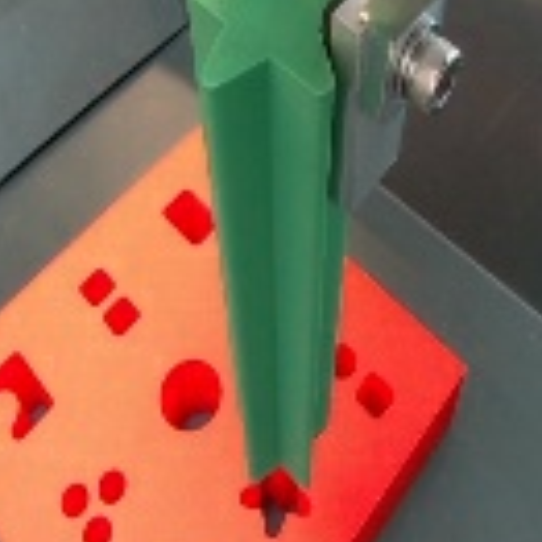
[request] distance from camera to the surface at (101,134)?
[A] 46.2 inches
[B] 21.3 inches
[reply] B
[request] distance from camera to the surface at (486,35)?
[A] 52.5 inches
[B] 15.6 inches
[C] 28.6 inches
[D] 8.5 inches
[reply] B
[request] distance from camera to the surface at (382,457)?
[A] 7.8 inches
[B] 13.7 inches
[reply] B
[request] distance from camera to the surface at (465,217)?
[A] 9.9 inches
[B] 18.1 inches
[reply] B
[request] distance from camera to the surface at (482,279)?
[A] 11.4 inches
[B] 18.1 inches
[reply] B
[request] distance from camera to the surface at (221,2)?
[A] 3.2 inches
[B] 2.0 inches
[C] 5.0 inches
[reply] C
